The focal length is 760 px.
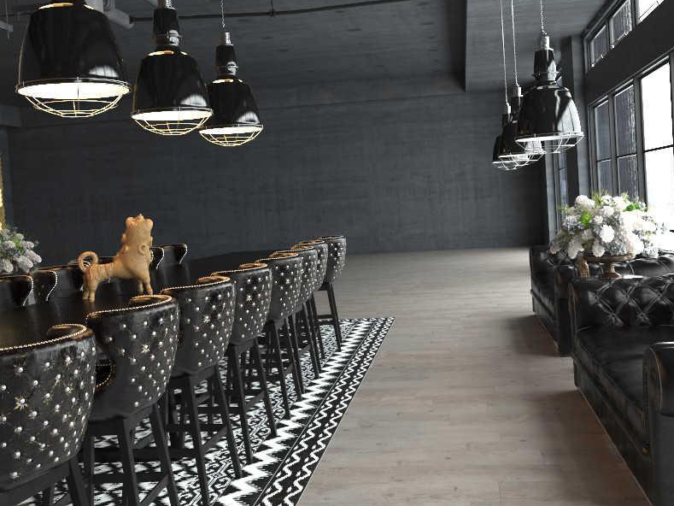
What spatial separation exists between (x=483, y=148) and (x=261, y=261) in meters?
14.2

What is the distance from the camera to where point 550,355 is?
21.4 feet

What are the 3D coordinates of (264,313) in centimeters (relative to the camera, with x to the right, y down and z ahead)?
(-43, 35, 452)

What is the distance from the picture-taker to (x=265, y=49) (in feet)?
46.5

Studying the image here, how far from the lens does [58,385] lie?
2355mm

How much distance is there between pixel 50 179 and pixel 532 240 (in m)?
12.6

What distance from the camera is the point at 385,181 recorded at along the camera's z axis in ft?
61.9

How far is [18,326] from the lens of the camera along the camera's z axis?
3.92 meters

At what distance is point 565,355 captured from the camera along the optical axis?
21.0 ft

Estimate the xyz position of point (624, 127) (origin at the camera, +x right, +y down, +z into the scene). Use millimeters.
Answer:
(3740, -1629, 9667)

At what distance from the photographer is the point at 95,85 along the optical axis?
4629mm

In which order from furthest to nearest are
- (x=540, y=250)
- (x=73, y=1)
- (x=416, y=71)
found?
(x=416, y=71), (x=540, y=250), (x=73, y=1)

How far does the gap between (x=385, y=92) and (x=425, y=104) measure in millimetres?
1038

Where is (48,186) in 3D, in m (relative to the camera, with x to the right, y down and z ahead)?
(-7.64, -1.76, 20.35)

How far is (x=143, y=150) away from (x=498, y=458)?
17190 mm

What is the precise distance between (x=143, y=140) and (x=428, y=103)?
743cm

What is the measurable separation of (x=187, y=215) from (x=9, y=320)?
15.8m

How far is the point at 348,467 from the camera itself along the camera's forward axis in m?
4.19

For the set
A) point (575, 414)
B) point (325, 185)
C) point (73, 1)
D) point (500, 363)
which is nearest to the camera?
point (73, 1)

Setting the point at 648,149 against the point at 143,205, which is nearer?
the point at 648,149

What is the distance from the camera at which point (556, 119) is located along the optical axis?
415 cm

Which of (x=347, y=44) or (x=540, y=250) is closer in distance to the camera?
(x=540, y=250)
